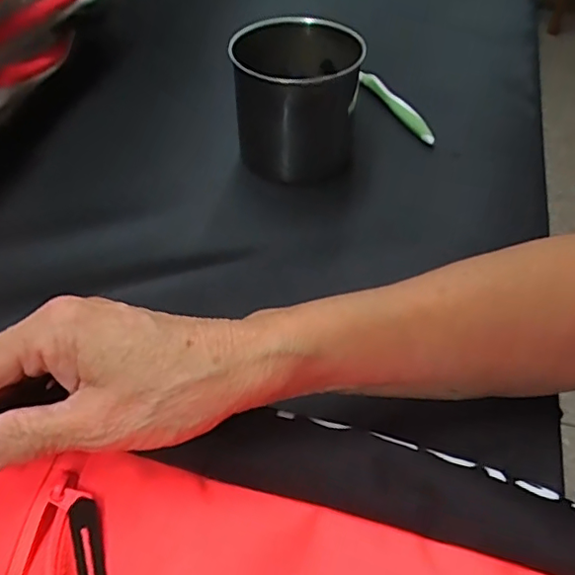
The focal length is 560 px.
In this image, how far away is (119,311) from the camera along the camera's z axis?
0.23 meters

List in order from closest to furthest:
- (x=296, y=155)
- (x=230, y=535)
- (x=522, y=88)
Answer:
1. (x=230, y=535)
2. (x=296, y=155)
3. (x=522, y=88)

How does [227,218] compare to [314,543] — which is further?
[227,218]

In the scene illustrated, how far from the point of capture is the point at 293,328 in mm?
243

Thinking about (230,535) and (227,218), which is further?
(227,218)

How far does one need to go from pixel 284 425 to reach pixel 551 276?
0.506ft

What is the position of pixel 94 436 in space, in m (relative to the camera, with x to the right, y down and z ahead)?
(-0.074, 0.057, 0.217)

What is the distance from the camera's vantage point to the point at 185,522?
245mm

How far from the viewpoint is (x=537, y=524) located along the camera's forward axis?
0.829 feet

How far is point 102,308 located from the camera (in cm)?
23.1

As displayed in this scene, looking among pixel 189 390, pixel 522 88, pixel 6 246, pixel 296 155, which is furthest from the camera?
pixel 522 88

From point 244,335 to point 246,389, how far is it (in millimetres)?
23

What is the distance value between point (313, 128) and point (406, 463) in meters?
0.28

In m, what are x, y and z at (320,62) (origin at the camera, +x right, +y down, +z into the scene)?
(0.028, -0.192, 0.477)

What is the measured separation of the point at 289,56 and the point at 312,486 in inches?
14.12

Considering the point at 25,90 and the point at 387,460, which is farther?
the point at 25,90

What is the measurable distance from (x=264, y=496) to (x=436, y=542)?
7.9 cm

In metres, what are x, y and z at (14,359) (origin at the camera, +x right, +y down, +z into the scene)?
(-0.108, 0.028, 0.224)

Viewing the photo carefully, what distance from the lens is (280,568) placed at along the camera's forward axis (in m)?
0.24

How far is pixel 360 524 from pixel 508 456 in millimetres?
105

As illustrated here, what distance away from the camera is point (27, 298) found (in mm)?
374

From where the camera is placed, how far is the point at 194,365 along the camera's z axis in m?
0.22

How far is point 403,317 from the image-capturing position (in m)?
0.26
